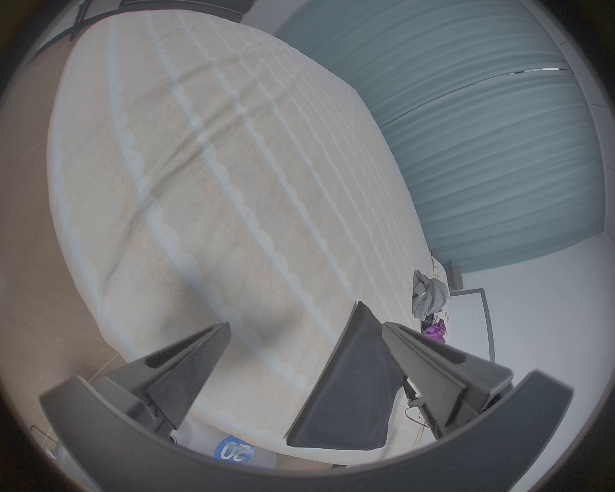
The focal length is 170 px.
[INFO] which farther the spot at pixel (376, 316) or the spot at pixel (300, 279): spot at pixel (376, 316)
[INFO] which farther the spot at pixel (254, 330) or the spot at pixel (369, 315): spot at pixel (369, 315)
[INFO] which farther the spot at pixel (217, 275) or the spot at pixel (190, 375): spot at pixel (217, 275)
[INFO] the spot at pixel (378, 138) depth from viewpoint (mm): 814
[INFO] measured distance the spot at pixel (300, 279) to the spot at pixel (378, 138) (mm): 999
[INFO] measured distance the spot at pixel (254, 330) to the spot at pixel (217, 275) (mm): 61
